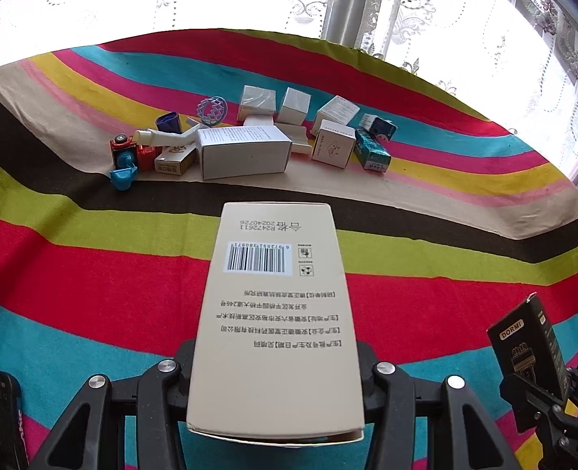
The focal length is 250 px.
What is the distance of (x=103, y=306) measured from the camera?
11.6 centimetres

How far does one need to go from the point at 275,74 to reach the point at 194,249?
30.4cm

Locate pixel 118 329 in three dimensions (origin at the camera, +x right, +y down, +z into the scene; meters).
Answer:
(-0.096, 0.052, 0.109)

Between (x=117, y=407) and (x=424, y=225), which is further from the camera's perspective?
(x=424, y=225)

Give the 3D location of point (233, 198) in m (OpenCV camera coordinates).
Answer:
(-0.046, -0.031, 0.204)

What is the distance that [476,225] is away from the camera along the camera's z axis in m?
0.267

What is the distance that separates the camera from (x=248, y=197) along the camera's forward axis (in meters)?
0.208

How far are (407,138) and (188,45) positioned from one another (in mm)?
377

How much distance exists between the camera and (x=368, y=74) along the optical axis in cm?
35.1

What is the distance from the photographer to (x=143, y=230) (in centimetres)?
16.3

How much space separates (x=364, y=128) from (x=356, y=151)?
0.039 metres

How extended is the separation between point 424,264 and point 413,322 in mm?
61

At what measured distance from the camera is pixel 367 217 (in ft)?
0.719

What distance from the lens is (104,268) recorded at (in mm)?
133

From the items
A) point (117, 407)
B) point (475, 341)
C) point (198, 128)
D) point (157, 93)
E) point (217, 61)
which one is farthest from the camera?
point (217, 61)

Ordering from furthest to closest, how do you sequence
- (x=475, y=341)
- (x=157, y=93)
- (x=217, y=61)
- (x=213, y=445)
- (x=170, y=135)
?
(x=217, y=61) > (x=157, y=93) > (x=170, y=135) > (x=475, y=341) > (x=213, y=445)

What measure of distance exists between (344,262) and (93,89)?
344 mm

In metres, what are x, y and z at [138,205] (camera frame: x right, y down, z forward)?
(-0.124, -0.026, 0.179)

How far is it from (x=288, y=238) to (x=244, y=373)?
0.175ft

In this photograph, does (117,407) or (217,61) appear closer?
(117,407)

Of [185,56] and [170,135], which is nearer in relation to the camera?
[170,135]

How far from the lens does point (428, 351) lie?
0.134m

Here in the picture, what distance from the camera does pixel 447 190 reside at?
310mm
